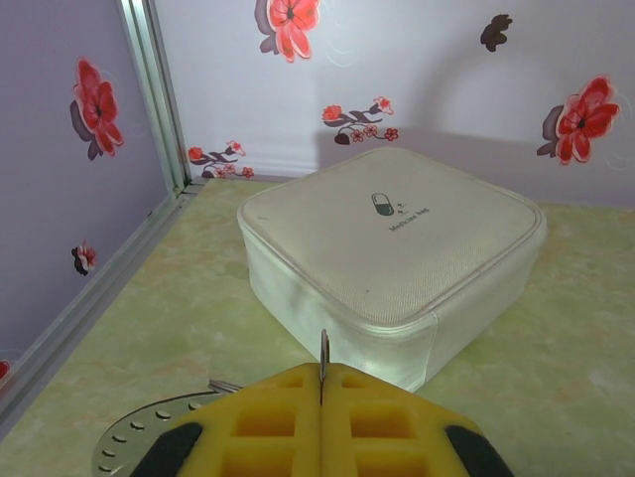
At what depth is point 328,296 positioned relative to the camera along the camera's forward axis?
0.977ft

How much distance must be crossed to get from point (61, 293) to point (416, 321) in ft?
1.37

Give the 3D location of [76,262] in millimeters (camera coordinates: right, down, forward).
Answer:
(-299, 31, 480)

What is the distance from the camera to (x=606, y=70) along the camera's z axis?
1.601 ft

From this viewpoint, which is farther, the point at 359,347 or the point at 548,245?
the point at 548,245

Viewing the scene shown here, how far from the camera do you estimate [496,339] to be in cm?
37.4

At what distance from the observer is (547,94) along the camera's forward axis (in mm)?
516

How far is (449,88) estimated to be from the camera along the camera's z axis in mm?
533

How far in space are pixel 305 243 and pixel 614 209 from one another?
49.4cm

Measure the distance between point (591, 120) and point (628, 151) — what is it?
74 mm

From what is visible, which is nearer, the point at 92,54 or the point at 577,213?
the point at 92,54

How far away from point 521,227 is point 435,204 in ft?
0.27

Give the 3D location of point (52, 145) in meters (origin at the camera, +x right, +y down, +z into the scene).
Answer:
(-0.295, -0.103, 0.428)

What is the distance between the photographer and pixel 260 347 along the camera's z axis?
1.206 feet

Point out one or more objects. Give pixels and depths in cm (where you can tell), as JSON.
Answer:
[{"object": "keyring", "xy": [324, 350]}, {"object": "grey perforated metal plate", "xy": [130, 446]}, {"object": "white square fabric box", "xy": [396, 248], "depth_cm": 33.7}]

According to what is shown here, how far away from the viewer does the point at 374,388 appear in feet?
0.25

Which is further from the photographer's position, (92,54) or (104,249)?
(104,249)

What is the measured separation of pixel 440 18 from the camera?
48.7cm
